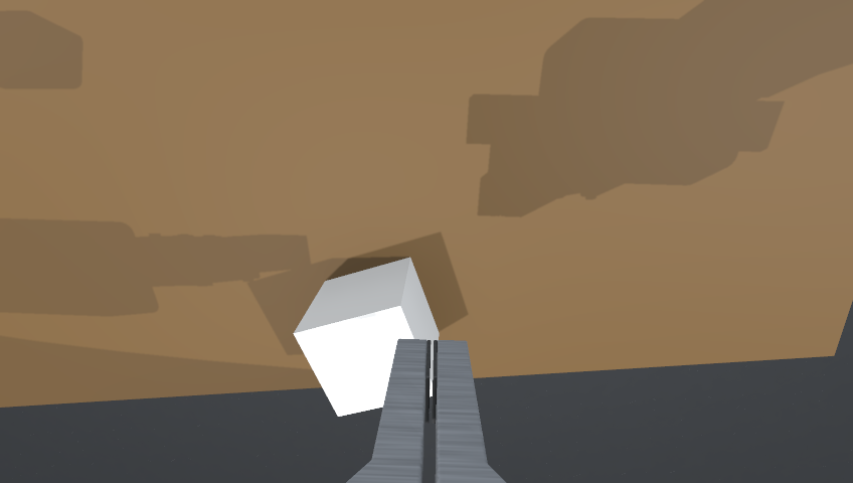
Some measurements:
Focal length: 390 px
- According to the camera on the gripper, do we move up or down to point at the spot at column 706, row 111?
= up
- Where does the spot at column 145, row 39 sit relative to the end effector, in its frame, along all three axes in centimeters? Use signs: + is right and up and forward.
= (-13.8, +10.0, +10.4)
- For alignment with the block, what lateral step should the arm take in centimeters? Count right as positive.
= -3.1
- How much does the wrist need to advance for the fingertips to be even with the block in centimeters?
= 4.2
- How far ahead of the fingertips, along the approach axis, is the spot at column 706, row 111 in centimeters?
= 9.7
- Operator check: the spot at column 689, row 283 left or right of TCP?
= right
